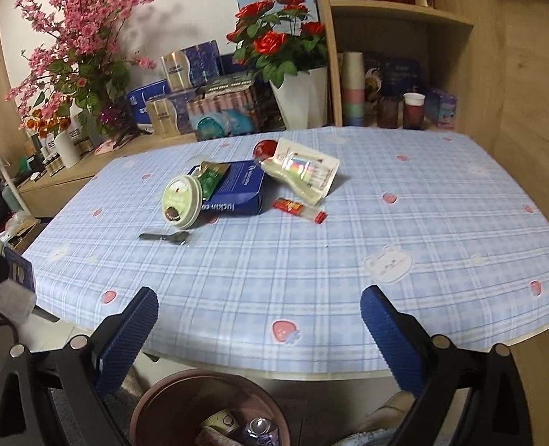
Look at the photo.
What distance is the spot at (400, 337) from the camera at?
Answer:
approx. 7.4 cm
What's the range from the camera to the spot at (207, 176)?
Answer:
approx. 39.9 cm
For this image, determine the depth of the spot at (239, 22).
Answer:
approx. 51.7 cm
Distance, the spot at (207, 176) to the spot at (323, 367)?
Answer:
approx. 32.3 cm
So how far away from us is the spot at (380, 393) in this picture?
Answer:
approx. 53.8 cm
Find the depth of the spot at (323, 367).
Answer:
approx. 22.0 cm
